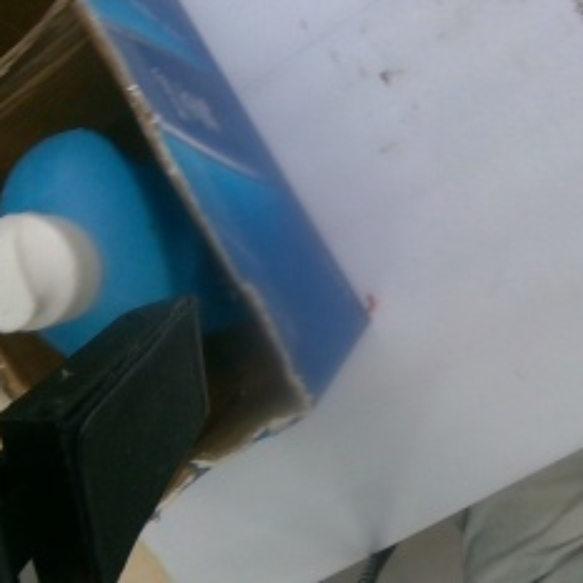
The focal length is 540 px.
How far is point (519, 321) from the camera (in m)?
0.329
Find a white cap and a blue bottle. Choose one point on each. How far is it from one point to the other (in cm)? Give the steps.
White cap: pixel (33, 273), depth ≈ 14.2 cm
Blue bottle: pixel (123, 216), depth ≈ 17.4 cm
Difference across the image ≈ 2.1 cm
Depth difference = 17.4 - 14.2 = 3.2 cm
Distance = √(difference across the image² + depth difference²) = √(2.1² + 3.2²) = 3.8 cm
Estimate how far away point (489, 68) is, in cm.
31.3
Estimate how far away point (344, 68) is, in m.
0.320
